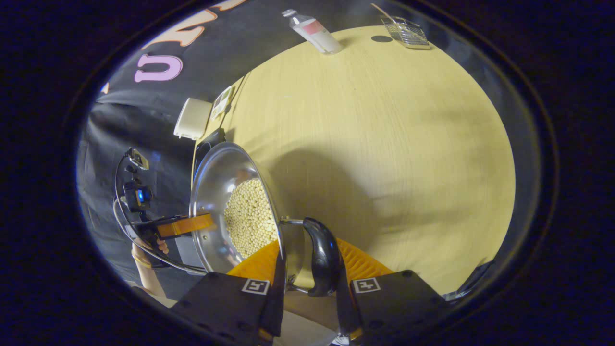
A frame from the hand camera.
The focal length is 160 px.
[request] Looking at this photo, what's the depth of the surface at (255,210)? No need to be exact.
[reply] around 235 mm
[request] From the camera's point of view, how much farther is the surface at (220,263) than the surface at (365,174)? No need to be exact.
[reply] around 51 mm
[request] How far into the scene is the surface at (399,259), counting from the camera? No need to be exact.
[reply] around 125 mm
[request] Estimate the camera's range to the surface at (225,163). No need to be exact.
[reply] around 224 mm
